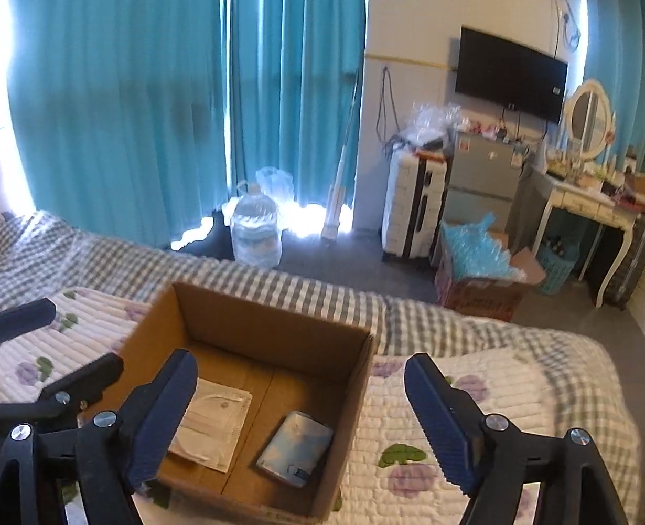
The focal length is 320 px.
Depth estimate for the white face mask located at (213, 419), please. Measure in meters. ~0.287 meters.
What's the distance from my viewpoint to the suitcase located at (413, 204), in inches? ~64.0 inches.
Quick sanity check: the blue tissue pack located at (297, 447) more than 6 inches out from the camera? Yes.
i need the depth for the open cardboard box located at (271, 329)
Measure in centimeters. ~32.8 centimeters.
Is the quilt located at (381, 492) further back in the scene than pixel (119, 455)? Yes.
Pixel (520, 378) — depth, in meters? ~0.319 meters.
